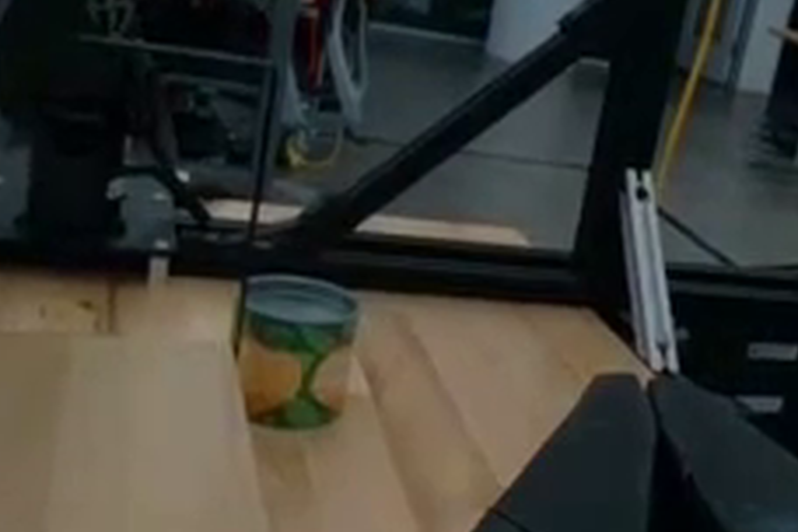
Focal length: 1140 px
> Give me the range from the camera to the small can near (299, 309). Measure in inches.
I'd say 22.6 inches.
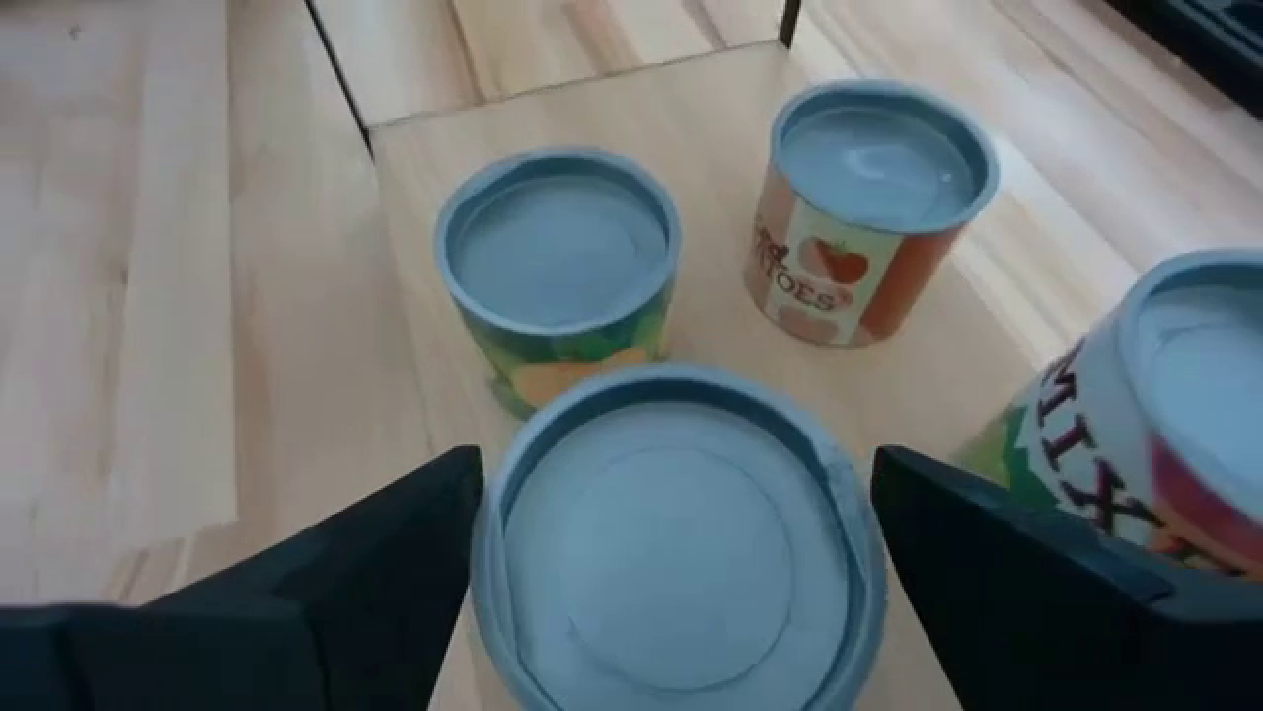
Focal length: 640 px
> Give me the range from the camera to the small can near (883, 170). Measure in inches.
I'd say 7.5 inches.
